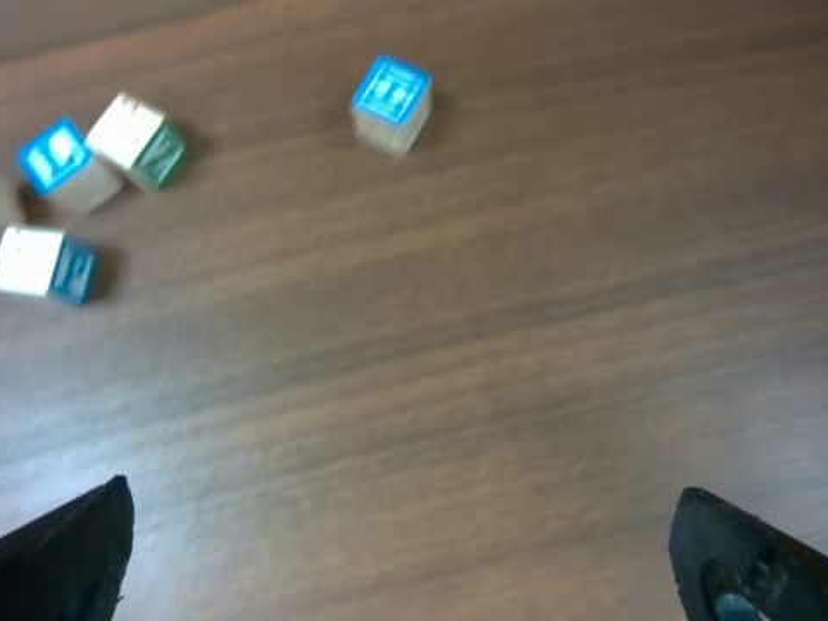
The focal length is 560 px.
Q1. how much further does the gripper need to advance to be level with the blue-faced pale wooden cube at column 75, row 181
A1. Around 211 mm

Q2. In the direction the gripper is pointing, how far off is the plain pale wooden cube at column 133, row 138?
A2. Around 219 mm

Q3. Quick one: in the hand's frame, is the plain pale wooden cube at column 133, row 138 up or down from the tool line, and how far?
A3. Up: 32 mm

Q4. Please report the left/right offset of the plain pale wooden cube at column 133, row 138 from the gripper.
A4. Left: 137 mm

Q5. Give the vertical distance between the gripper's pointing direction and the blue-faced pale wooden cube at column 75, row 181 in the hand-mounted camera view.
A5. Up: 12 mm

